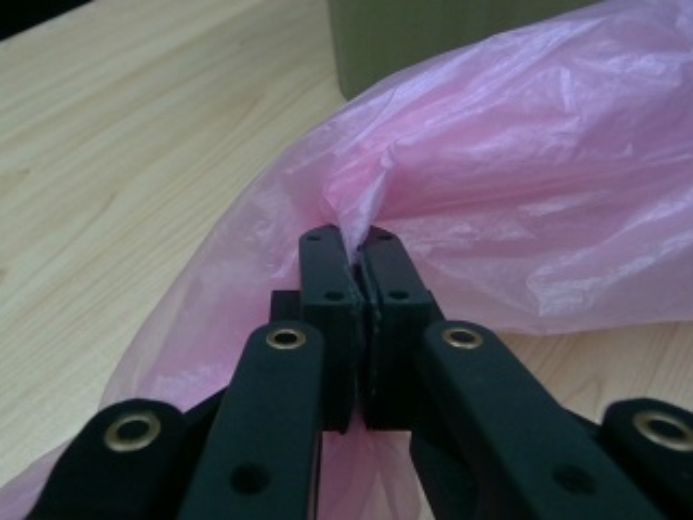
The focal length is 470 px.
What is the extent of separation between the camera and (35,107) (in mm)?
296

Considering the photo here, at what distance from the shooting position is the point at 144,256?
0.213 m

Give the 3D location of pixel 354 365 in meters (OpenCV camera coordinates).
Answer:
(0.001, 0.019, 0.084)

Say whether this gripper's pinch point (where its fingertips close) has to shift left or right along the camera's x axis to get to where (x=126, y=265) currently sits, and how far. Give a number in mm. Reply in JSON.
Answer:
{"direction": "left", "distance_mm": 102}

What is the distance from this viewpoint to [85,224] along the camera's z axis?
227 millimetres

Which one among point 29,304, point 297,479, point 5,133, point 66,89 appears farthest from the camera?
point 66,89

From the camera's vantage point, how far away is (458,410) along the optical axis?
6.3 cm

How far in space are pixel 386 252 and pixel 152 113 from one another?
24.7cm

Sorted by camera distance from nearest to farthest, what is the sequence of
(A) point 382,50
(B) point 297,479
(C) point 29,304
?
(B) point 297,479
(C) point 29,304
(A) point 382,50

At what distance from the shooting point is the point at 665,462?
54mm

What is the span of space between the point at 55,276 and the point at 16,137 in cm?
13.0

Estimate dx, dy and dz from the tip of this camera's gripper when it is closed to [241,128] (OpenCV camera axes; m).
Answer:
(-0.062, -0.085, 0.159)

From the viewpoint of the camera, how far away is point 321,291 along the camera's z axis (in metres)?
0.084

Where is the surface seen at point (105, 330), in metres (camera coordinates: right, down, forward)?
(-0.101, 0.029, 0.188)

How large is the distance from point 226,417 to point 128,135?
26.3 cm

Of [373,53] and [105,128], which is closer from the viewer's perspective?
[373,53]

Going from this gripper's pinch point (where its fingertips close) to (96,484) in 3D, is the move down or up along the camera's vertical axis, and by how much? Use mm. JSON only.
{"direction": "down", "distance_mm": 16}

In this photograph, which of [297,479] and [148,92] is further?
[148,92]

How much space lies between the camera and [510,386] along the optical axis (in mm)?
65

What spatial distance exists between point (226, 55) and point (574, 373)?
0.298 metres

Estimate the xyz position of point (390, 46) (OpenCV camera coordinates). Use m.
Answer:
(0.022, -0.108, 0.240)

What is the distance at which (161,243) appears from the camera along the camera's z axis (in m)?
0.218

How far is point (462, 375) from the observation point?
0.219 feet

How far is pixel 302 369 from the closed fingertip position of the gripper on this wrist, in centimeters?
4.8

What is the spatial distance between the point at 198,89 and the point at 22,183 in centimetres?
12.1

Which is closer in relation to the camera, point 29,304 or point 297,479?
point 297,479

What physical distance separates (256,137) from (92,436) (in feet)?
0.767
